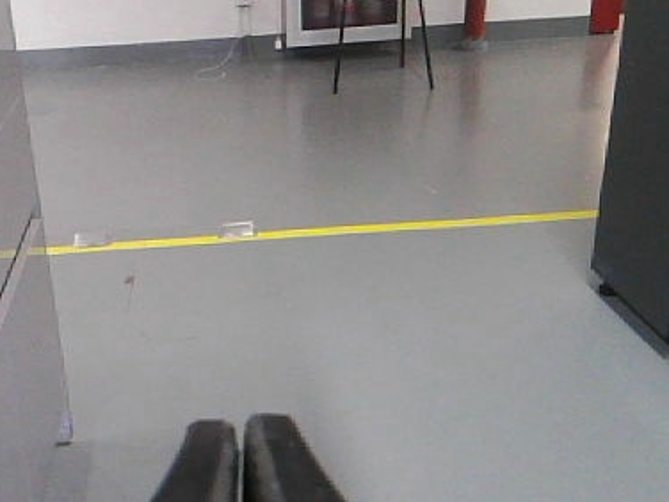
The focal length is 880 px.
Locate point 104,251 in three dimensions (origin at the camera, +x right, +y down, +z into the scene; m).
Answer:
(-0.660, 0.002, 2.470)

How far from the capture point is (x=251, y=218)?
2694 millimetres

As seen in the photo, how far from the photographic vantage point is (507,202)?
279.6 cm

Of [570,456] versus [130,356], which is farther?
[130,356]

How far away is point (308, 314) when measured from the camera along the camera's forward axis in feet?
6.927

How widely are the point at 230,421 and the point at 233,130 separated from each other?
2070 millimetres

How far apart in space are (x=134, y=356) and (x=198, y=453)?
1.876 m

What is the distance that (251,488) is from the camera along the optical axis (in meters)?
0.105

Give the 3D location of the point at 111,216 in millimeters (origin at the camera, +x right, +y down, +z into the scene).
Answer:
(-705, -111, 2727)

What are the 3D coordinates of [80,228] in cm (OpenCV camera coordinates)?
(-77.6, -6.9, 263.3)

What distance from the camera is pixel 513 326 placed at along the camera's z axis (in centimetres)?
205.7

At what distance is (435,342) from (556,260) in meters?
0.571

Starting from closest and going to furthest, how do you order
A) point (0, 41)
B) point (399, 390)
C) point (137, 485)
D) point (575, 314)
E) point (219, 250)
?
point (0, 41) < point (137, 485) < point (399, 390) < point (575, 314) < point (219, 250)

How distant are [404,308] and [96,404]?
782mm

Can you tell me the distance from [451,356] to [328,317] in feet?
1.036

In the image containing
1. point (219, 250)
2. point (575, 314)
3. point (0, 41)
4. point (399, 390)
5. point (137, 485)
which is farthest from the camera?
point (219, 250)

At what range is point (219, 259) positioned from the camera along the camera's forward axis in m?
2.407

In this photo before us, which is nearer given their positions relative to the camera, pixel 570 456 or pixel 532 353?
pixel 570 456

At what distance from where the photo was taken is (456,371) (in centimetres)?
188.0

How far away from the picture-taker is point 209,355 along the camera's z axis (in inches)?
75.91

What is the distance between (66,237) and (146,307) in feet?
1.890

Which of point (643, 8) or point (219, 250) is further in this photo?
point (219, 250)

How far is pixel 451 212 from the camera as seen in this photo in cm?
271.8
